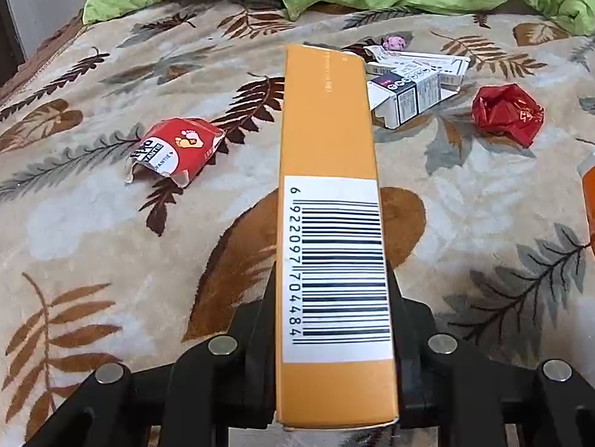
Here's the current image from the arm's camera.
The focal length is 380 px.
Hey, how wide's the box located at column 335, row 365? About 2.3 centimetres.
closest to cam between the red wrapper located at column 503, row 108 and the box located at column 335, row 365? Looks like the box.
